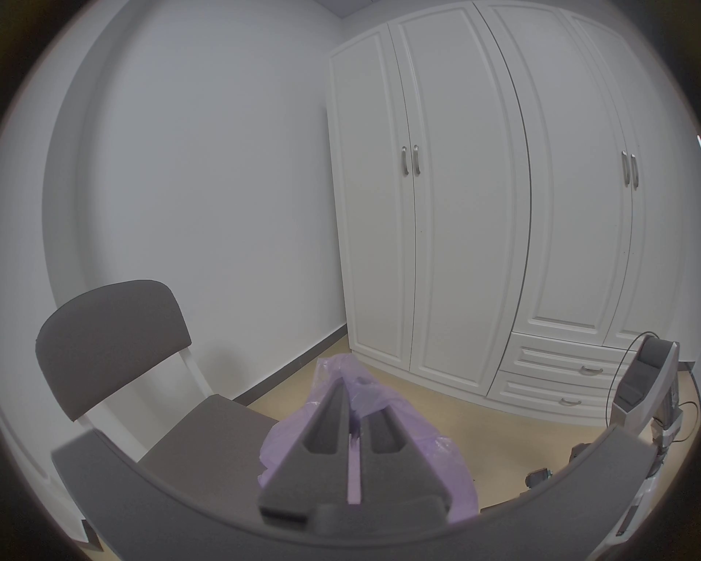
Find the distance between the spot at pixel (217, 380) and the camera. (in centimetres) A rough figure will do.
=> 69 cm
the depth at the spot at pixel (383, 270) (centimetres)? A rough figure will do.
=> 83 cm
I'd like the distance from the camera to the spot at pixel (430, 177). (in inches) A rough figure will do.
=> 23 in
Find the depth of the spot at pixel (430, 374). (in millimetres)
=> 828 mm
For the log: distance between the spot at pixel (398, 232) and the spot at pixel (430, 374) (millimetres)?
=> 690 mm
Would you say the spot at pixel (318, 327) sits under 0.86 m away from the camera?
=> no
